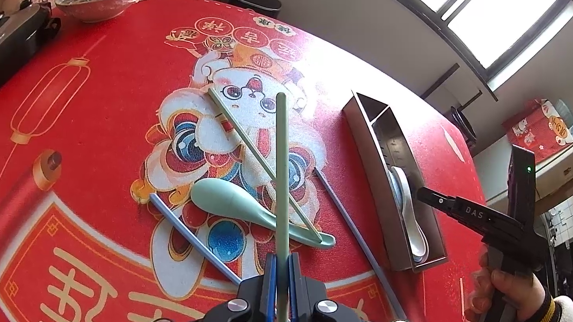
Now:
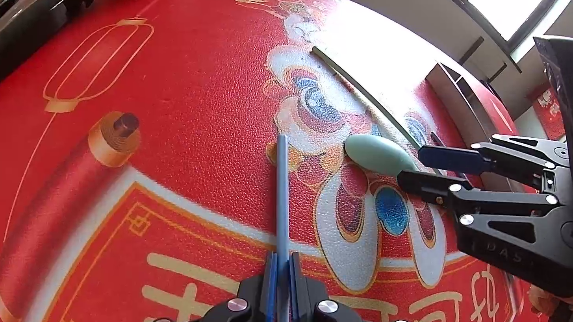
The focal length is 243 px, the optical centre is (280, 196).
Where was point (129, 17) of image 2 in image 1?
[78, 56]
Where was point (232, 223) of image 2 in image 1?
[99, 235]
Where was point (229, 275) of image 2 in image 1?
[92, 267]
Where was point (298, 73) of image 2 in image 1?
[182, 117]
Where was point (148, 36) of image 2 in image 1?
[85, 80]
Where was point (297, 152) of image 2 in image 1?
[153, 189]
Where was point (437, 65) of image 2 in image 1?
[353, 96]
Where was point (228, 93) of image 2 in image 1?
[120, 138]
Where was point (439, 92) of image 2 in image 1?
[351, 124]
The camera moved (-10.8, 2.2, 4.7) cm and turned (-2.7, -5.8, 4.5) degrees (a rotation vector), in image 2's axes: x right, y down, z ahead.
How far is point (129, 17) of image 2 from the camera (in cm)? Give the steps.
In image 1: (78, 56)
Lens distortion: too large to triangulate
Depth: about 18.7 cm
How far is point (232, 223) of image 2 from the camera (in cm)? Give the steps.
In image 1: (99, 235)
Lens distortion: too large to triangulate
Depth: about 13.2 cm
